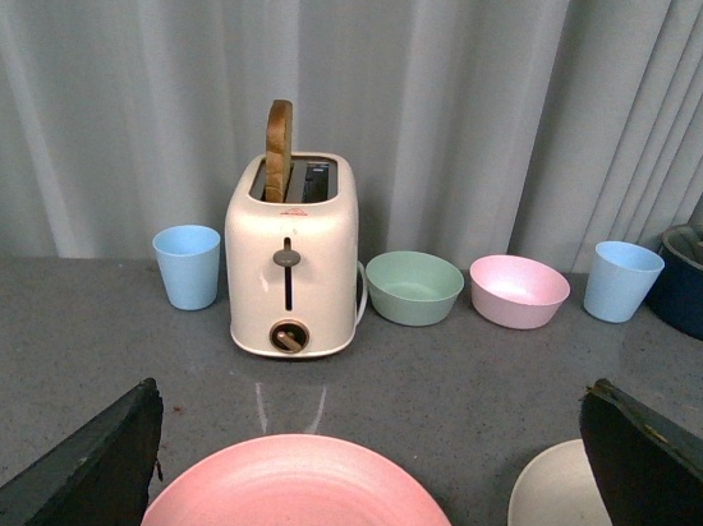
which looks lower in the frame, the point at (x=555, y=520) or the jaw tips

The point at (x=555, y=520).

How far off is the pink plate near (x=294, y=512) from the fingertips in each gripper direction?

Left by 3.1 cm; down by 27.6 cm; forward by 17.8 cm.

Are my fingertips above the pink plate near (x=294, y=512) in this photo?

Yes.

